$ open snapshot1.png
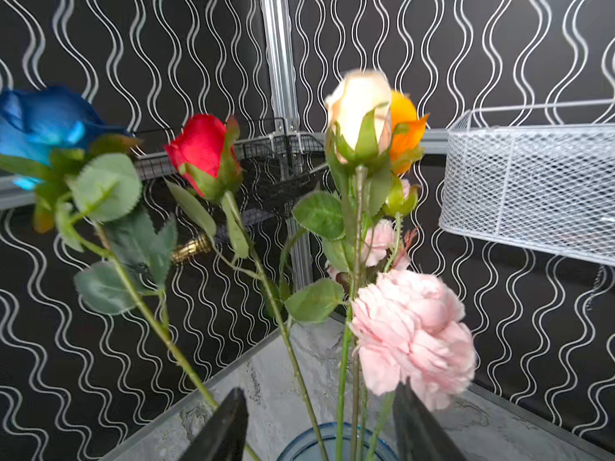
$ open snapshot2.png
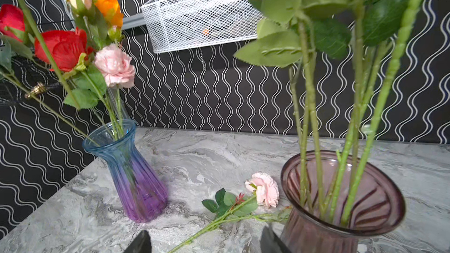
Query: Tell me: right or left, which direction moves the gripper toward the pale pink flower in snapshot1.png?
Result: right
